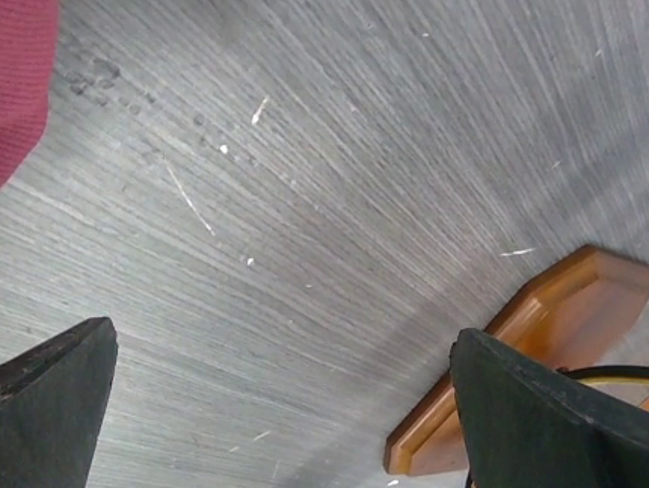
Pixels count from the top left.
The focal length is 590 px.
Operator: depth of the spot at pixel (3, 206)
Measure in centimetres. Roughly is fine.
Robot: 18 centimetres
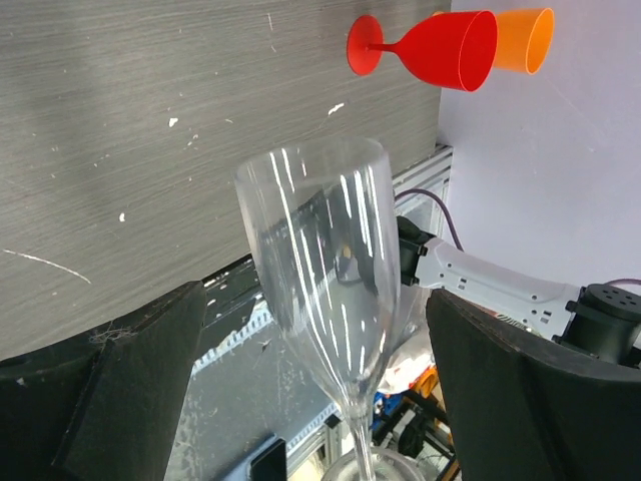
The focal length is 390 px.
Operator: depth of the spot at pixel (360, 37)
Measure in centimetres. Roughly is fine.
Robot: 52 centimetres
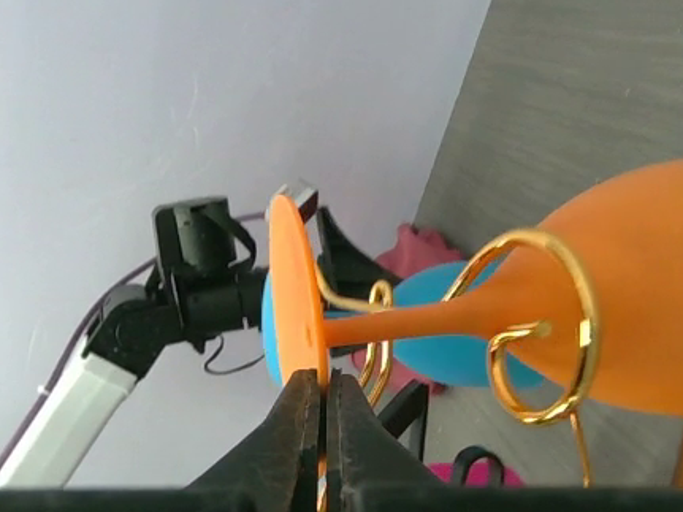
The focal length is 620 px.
Operator: depth of the spot at pixel (674, 435)
Measure in centimetres. Roughly is fine.
Robot: 41 centimetres
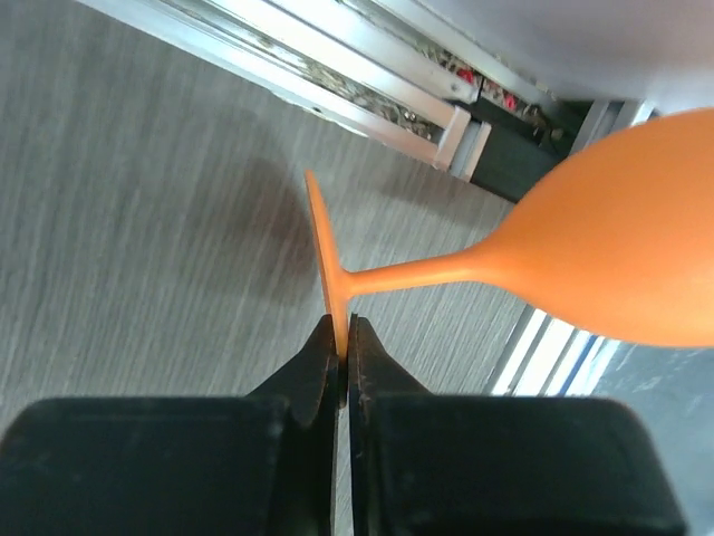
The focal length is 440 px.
Operator: depth of the spot at pixel (124, 102)
Measure in centimetres. Roughly is fine.
Robot: 13 centimetres
